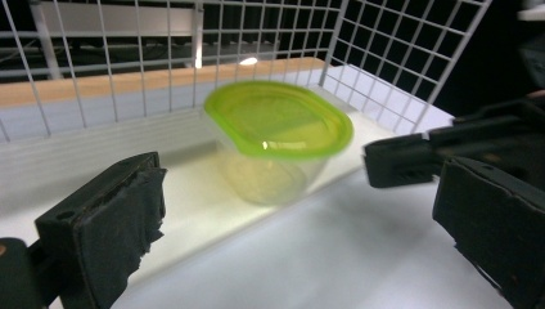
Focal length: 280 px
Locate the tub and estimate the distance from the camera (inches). [276, 129], 9 inches
